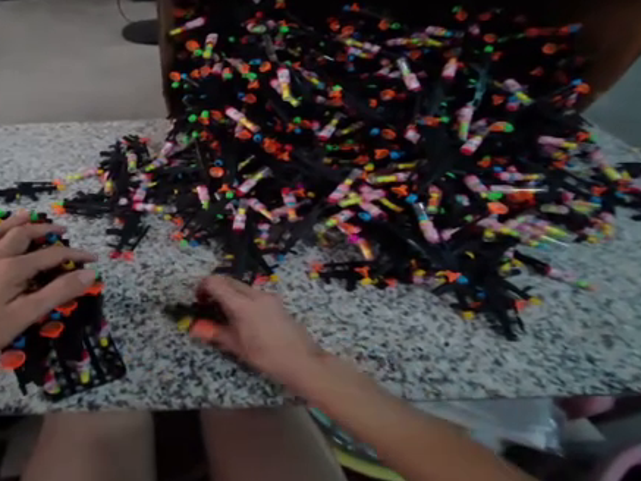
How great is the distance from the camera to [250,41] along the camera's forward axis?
558 mm

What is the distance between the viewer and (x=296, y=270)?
1.793ft

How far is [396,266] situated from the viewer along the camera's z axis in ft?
1.793

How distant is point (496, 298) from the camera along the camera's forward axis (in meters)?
0.573

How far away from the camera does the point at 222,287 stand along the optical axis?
398mm

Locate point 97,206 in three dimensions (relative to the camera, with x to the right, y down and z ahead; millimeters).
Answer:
(-276, -55, 524)

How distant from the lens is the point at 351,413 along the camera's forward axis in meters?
0.380

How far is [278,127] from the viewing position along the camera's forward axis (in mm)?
565

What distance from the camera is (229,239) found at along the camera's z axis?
0.541m

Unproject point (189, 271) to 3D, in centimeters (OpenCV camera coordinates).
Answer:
(-14.8, 4.7, 51.3)

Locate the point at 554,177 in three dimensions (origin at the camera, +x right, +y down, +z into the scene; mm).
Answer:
(281, -114, 703)

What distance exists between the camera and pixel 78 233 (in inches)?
20.50
